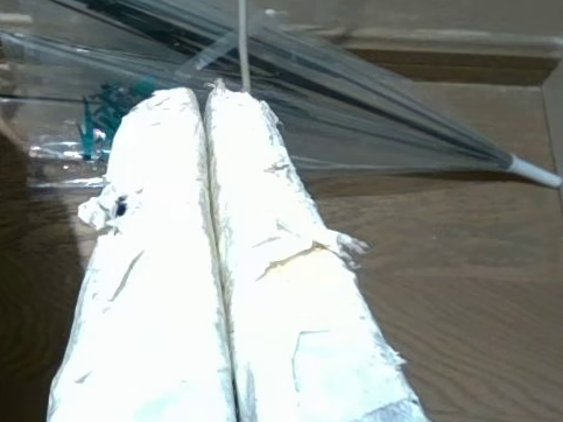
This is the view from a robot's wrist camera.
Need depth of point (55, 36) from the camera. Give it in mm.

715 mm.

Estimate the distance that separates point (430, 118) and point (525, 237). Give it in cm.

15.7 cm.

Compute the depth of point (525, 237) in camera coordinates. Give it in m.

0.831 m.

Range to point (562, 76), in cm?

85.7 cm.

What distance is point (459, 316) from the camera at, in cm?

79.4 cm.

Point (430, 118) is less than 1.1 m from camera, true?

Yes.

